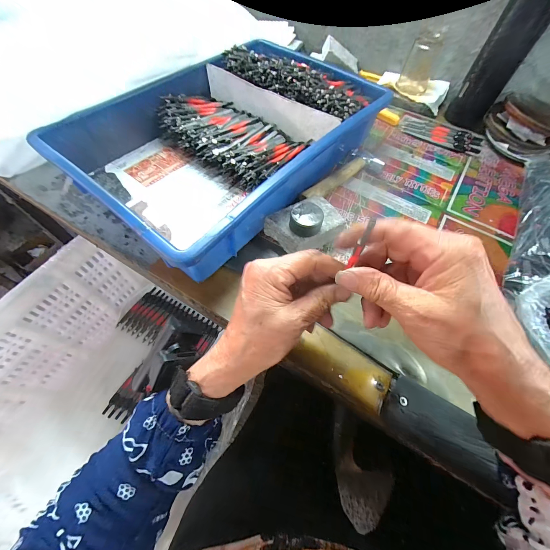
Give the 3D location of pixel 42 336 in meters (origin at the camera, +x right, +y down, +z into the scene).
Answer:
(-0.434, 0.115, 0.471)

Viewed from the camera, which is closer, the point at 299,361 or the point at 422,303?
the point at 422,303

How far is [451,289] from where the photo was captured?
0.140 meters

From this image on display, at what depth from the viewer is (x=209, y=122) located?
376 millimetres

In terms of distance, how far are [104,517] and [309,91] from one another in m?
0.503

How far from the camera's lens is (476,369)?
135mm

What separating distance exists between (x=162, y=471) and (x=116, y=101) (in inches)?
17.34

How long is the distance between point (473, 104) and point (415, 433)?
55.7 cm

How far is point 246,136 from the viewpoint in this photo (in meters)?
0.370

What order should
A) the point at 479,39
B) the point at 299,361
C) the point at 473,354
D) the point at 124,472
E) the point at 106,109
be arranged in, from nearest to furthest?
the point at 473,354, the point at 124,472, the point at 299,361, the point at 106,109, the point at 479,39

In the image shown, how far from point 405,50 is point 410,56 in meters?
0.044

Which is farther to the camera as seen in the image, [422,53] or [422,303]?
[422,53]

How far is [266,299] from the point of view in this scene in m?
0.180

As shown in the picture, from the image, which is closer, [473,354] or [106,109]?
[473,354]

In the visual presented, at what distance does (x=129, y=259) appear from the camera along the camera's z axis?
30.9cm

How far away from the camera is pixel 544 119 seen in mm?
441

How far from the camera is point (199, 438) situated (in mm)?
201

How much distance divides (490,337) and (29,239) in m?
1.457

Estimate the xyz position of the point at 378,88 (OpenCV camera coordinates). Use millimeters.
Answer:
(162, -292, 394)

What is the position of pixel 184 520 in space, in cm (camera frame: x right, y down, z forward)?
(-11.7, 31.9, 32.7)

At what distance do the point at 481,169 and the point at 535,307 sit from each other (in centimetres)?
28.1

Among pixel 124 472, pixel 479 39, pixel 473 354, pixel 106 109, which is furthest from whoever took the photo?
pixel 479 39

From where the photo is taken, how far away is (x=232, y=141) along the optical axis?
361 mm
